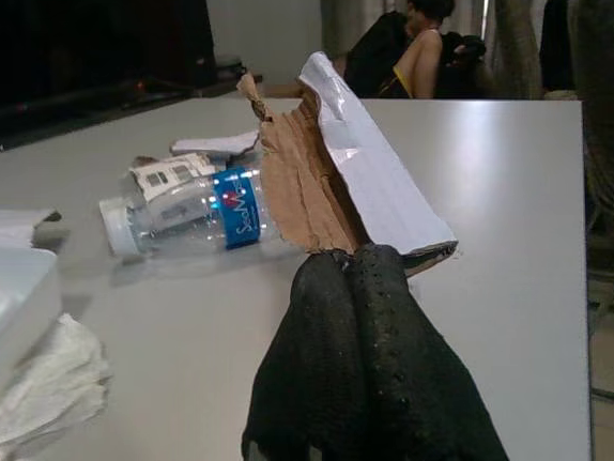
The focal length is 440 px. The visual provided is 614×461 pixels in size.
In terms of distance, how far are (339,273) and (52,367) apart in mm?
160

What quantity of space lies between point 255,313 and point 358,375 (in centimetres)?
16.7

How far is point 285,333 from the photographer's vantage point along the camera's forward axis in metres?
0.074

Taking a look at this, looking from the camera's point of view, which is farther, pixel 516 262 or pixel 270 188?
pixel 516 262

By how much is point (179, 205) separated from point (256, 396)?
0.224m

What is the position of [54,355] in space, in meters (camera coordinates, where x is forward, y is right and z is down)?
(0.191, -0.113, 0.056)

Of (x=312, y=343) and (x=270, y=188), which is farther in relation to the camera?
(x=270, y=188)

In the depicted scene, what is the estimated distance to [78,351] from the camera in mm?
196

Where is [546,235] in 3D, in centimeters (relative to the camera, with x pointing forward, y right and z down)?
(27.1, 15.1, 0.4)

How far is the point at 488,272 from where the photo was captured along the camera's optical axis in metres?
0.241

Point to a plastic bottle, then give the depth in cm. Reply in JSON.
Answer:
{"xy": [193, 209], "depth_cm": 26.8}

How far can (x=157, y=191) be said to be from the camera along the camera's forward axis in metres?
0.304

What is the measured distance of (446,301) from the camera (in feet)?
0.720

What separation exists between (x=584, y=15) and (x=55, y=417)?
89.4cm

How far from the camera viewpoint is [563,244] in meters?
0.261

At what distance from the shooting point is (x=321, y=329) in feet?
0.219

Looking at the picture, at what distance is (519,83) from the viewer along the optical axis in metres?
1.229

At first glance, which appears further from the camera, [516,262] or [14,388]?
[516,262]
